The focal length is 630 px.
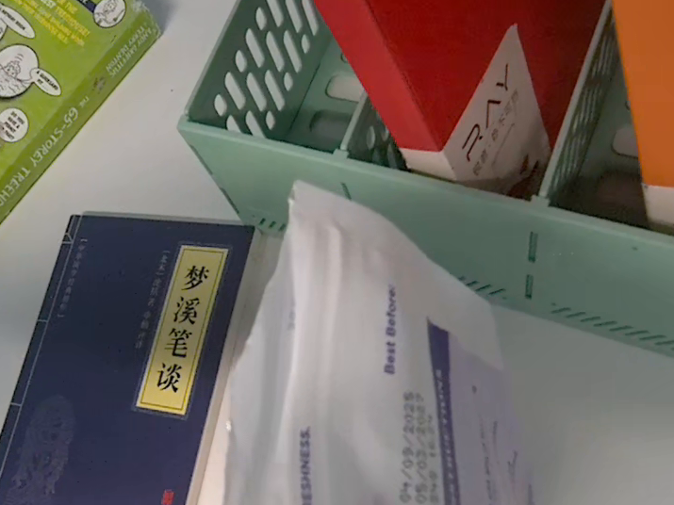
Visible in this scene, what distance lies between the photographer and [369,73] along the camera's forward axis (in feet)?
0.753

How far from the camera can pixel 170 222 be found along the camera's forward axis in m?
0.386

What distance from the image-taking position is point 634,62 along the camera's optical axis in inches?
7.46

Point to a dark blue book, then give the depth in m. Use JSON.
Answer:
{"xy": [113, 376], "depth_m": 0.350}

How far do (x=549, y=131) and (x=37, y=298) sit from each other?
1.011 ft

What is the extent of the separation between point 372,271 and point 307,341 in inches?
0.89

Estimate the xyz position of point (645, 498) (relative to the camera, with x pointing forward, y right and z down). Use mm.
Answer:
(270, 131, 99)

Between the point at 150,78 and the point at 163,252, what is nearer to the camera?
the point at 163,252

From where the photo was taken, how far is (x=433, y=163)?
0.257 metres

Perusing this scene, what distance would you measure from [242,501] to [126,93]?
1.318 ft

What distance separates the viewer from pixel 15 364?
0.374 meters

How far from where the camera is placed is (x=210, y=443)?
0.325m

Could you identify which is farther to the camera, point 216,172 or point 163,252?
point 163,252

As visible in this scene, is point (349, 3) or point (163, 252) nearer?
point (349, 3)

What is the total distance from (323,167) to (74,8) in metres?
0.270

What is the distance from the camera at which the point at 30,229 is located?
418 mm

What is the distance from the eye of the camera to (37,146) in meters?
0.422

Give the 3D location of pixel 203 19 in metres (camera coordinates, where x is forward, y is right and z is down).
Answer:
(0.458, -0.093, -0.145)
